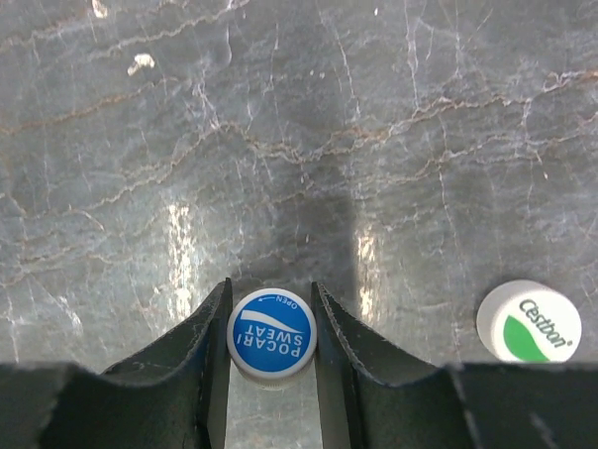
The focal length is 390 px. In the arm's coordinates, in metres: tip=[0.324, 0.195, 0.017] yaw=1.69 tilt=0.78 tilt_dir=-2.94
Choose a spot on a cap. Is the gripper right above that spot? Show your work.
Cap: at (529, 322)
Where the gripper would land: (274, 292)
Offset right in the image ~ 0.092 m
Offset up in the image ~ -0.009 m
Image right, in the arm's axes = (cos(yaw), sin(yaw)) = (cos(1.69), sin(1.69)) = (-0.119, 0.993)
Image up, in the arm's axes = (-sin(yaw), cos(yaw)) = (-0.993, -0.119)
Move = offset right * image right + offset up * image up = 0.092 * (-0.119, 0.993) + (-0.009) * (-0.993, -0.119) = (-0.002, 0.092) m
New position = tip + move = (0.324, 0.195) + (-0.002, 0.092) = (0.322, 0.287) m
Length of the move = sqrt((-0.002)**2 + 0.092**2) = 0.092 m
Lined up (within 0.02 m)? 0.092 >= 0.02, so no
